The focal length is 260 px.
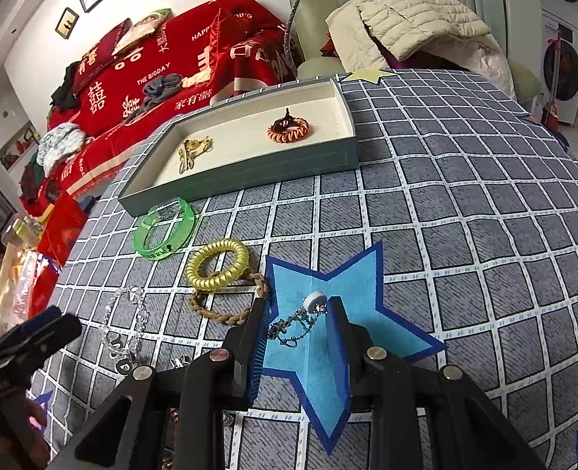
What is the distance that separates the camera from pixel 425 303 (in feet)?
0.46

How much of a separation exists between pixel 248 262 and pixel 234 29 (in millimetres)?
1270

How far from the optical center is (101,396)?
0.15m

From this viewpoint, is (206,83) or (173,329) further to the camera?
(206,83)

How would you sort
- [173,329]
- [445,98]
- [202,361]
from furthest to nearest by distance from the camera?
[445,98]
[173,329]
[202,361]

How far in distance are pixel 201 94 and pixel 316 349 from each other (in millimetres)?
1209

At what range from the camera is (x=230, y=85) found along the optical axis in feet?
2.91

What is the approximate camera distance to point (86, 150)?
50.74 inches

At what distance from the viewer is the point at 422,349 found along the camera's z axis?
0.406 feet

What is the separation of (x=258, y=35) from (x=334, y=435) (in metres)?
1.53

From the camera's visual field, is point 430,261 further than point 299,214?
No

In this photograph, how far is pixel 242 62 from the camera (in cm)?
82.1

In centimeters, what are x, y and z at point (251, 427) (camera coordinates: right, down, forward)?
(-2.3, 11.3, 11.9)

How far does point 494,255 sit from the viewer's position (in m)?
0.14

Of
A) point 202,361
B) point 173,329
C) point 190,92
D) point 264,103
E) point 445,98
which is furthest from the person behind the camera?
point 190,92

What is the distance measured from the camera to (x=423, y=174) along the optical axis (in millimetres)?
210

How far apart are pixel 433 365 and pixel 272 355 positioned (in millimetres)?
98

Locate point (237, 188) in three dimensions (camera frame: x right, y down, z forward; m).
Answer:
(-0.054, -0.049, 0.263)

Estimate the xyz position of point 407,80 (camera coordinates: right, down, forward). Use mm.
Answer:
(214, -286, 375)

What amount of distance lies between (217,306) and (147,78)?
190.8 centimetres

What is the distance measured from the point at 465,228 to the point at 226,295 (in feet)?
0.62

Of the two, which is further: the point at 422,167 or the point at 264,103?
the point at 264,103

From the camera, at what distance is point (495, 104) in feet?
0.90
